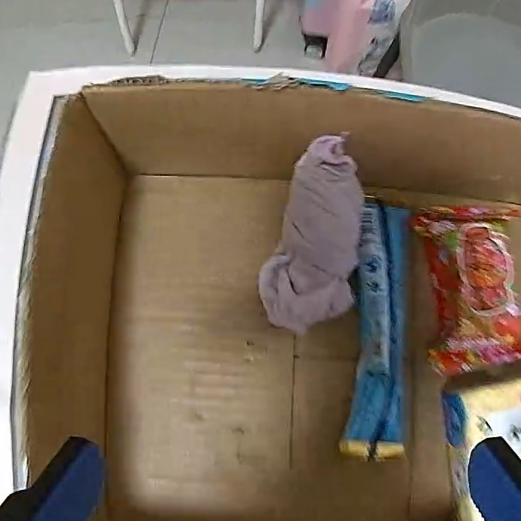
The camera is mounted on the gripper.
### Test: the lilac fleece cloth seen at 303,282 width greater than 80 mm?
No.

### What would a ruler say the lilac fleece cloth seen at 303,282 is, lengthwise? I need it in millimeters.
109 mm.

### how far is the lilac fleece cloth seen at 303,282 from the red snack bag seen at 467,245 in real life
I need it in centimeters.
10.8 cm.

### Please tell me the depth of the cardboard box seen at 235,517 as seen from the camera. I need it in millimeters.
272 mm.

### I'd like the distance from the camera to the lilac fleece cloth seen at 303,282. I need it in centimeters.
26.3 cm.

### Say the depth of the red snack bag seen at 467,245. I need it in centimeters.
27.4 cm.

